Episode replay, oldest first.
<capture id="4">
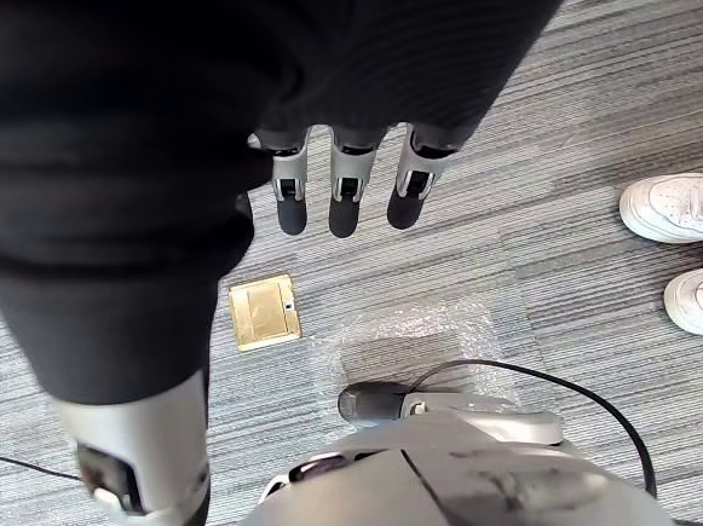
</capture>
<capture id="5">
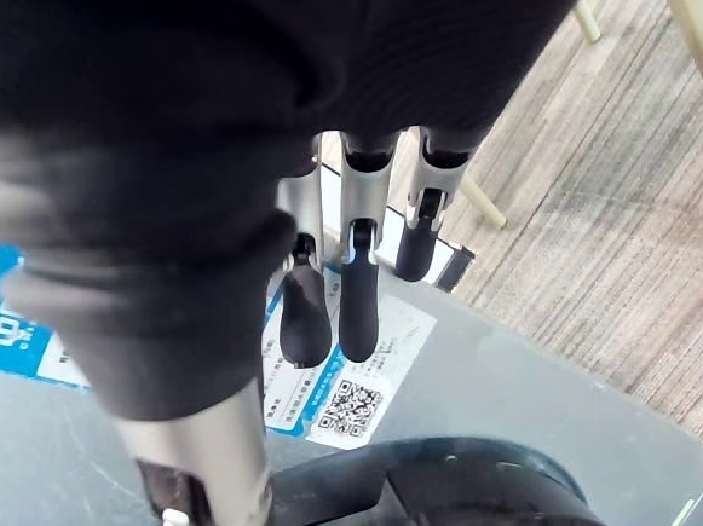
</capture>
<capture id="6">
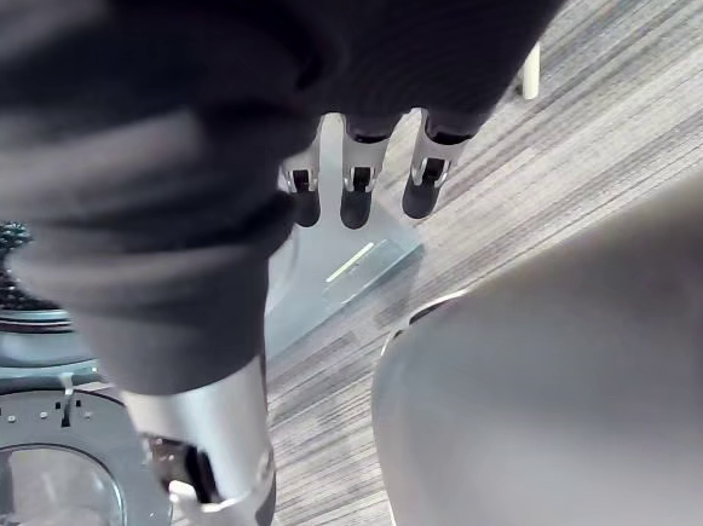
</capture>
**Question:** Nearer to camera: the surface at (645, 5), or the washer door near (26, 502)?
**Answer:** The washer door near (26, 502)

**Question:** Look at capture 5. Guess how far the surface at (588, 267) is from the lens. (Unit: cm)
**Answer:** 61.5 cm

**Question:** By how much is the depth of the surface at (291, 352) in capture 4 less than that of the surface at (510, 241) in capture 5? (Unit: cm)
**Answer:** 16.4 cm

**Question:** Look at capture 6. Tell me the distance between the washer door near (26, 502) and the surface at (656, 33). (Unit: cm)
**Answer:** 105.2 cm

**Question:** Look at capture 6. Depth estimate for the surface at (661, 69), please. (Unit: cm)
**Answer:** 55.2 cm

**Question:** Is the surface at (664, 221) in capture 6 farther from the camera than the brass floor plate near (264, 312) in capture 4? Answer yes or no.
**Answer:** No

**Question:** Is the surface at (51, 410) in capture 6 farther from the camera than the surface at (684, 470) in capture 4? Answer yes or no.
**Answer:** No

